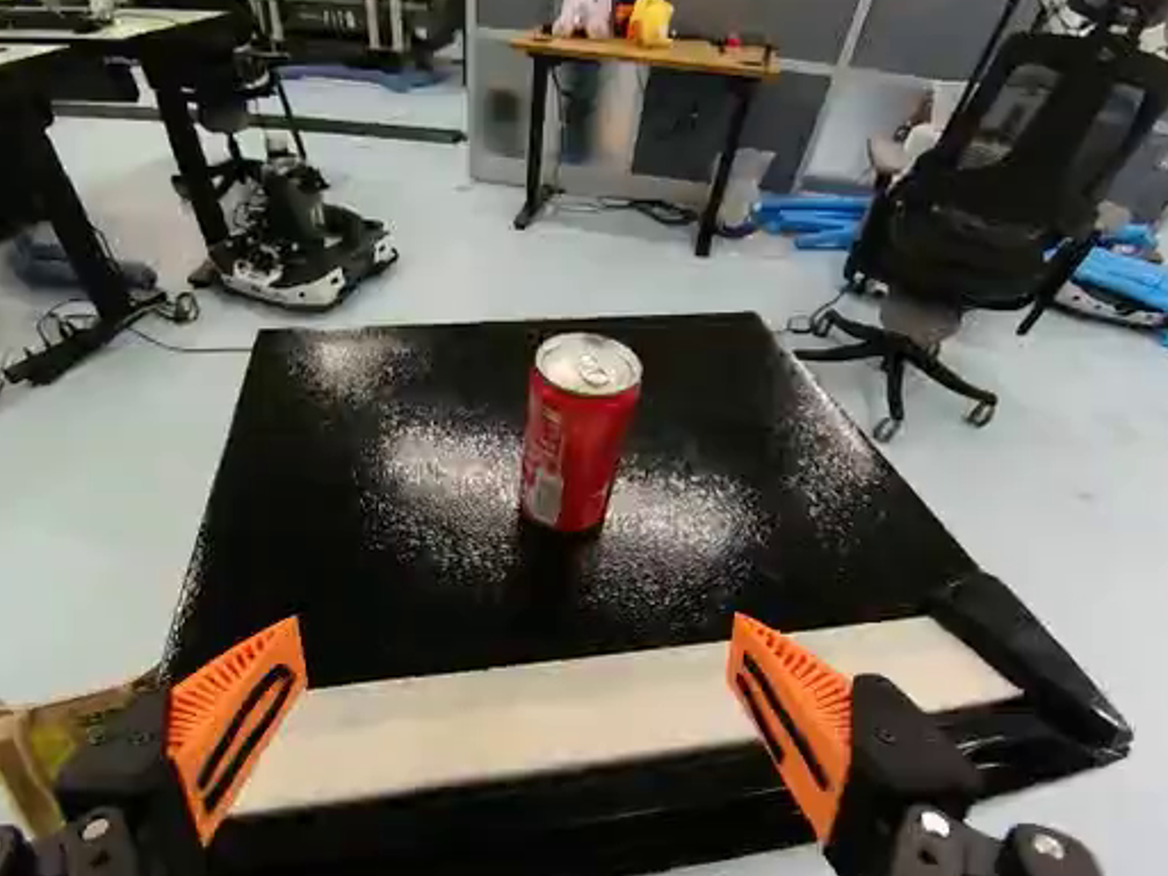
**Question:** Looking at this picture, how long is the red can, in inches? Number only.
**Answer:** 4.5

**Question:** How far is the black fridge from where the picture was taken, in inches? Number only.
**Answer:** 13.5

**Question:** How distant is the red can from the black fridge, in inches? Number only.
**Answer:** 5.9

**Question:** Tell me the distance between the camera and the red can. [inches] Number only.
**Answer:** 10.9

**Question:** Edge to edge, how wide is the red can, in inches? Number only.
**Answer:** 2.1

